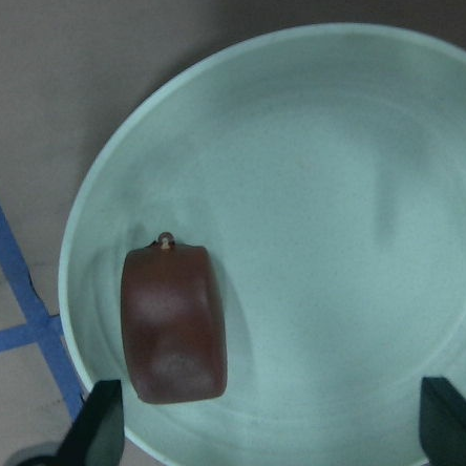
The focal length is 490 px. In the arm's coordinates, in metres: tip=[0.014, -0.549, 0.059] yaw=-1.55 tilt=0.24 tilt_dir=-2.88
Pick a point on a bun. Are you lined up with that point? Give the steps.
Bun: at (172, 325)
Going straight down, the gripper lands at: (251, 307)
Gap right in the picture ≈ -0.032 m
Gap up in the picture ≈ 0.016 m, after correcting for the viewing angle (in raw pixels, the point is below the landing spot)
Picture right, in the arm's axes = (cos(yaw), sin(yaw)) = (cos(-1.55), sin(-1.55)) = (0.021, -1.000)
Picture up, in the arm's axes = (-sin(yaw), cos(yaw)) = (1.000, 0.021)
Move = gap right × picture right + gap up × picture up = -0.032 × (0.021, -1.000) + 0.016 × (1.000, 0.021) = (0.015, 0.032) m
Goal = tip + move = (0.014, -0.549) + (0.015, 0.032) = (0.029, -0.517) m
Distance to move = √(0.015² + 0.032²) = 0.035 m
Lined up (within 0.02 m)? 0.035 ≥ 0.02, so no
